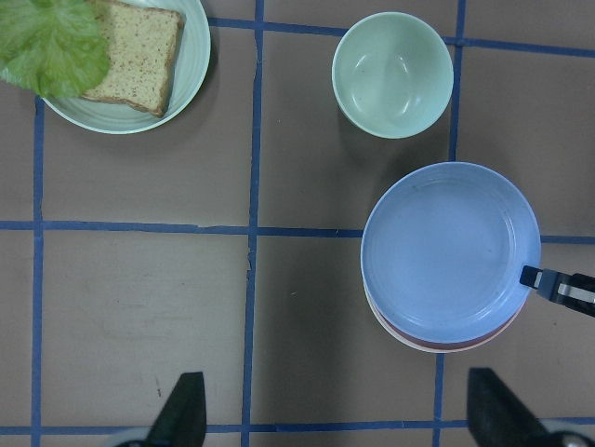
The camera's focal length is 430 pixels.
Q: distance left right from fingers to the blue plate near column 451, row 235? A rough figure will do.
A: 7 inches to the right.
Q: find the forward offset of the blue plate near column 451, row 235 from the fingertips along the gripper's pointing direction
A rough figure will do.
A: 15 inches.
